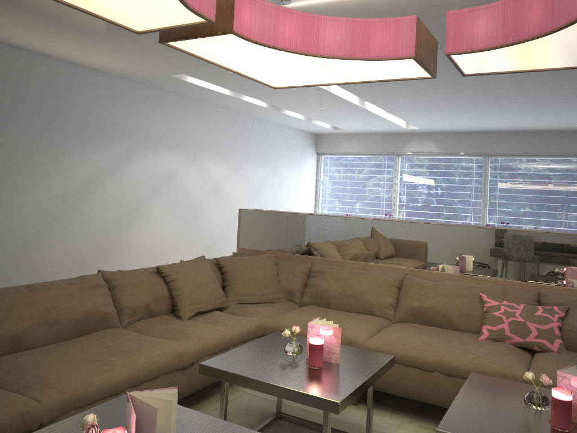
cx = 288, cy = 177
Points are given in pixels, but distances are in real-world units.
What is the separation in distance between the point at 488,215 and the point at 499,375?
7.59m

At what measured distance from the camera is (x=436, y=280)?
3365 mm

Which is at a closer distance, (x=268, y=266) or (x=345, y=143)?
(x=268, y=266)

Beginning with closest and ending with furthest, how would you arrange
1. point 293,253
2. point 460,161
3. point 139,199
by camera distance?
point 293,253 < point 139,199 < point 460,161

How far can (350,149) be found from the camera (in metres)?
10.7

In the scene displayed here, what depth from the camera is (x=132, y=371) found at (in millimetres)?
2141

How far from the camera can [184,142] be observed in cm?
734

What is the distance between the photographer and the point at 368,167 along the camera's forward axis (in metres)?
10.6

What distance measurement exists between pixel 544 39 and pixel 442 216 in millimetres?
7970

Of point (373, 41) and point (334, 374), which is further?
point (373, 41)

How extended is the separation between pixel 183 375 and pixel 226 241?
5925 millimetres

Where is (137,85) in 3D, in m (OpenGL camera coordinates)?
(-1.98, 1.20, -6.53)

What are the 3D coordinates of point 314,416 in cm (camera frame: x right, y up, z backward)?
(13, -125, -261)

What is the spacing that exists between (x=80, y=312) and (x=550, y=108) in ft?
21.4

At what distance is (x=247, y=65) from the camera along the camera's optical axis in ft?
9.73

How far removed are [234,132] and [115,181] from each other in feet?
8.66

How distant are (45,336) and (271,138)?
289 inches

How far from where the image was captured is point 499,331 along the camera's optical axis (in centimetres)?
274

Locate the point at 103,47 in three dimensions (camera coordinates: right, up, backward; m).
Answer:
(-1.83, 1.28, -4.93)

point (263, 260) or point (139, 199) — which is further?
point (139, 199)

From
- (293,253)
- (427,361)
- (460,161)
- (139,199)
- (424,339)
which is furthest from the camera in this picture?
(460,161)

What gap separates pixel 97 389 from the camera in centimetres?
197

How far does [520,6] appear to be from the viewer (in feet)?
7.41
